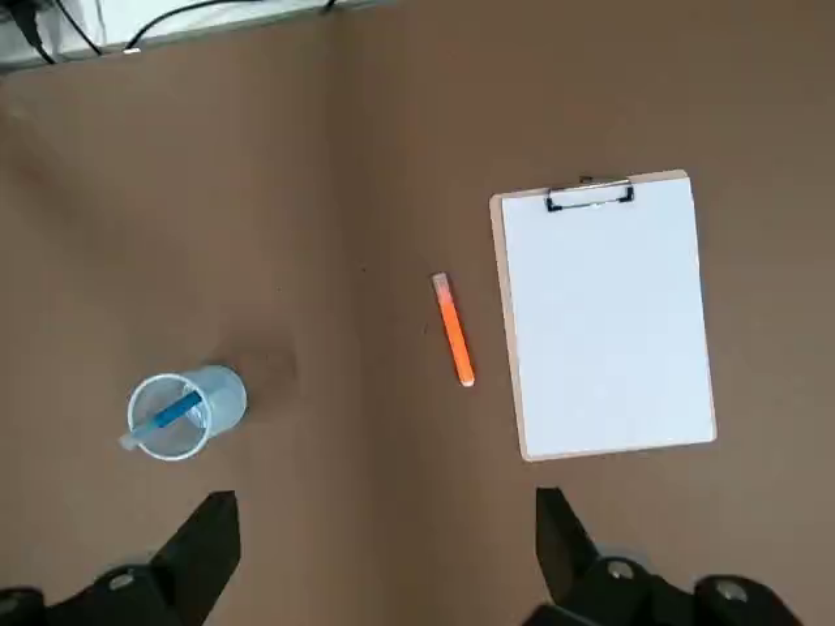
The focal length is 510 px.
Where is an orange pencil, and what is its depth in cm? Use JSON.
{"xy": [439, 279], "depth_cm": 58.5}
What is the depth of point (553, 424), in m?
0.583
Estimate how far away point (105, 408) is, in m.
0.617
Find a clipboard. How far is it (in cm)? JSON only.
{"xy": [598, 254], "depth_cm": 57.5}
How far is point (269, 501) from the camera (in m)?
0.607
